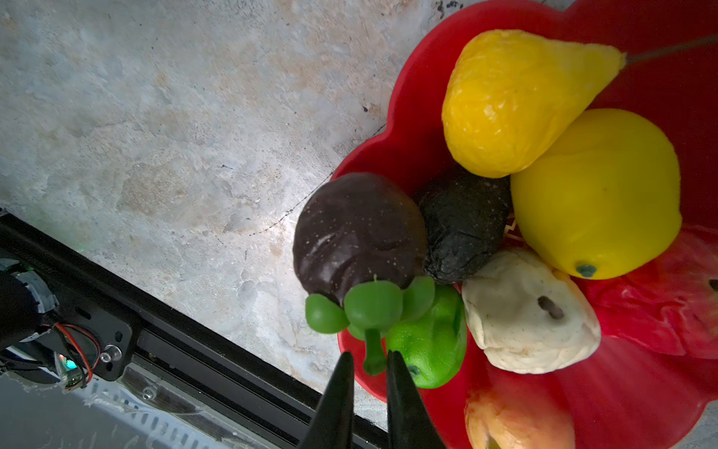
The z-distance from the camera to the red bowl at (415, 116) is 130 mm.
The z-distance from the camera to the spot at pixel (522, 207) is 124 mm.
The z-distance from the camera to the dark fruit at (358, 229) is 93 mm.
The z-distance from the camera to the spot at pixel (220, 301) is 216 mm.
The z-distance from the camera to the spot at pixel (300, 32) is 164 mm.
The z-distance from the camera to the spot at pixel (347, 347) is 154 mm.
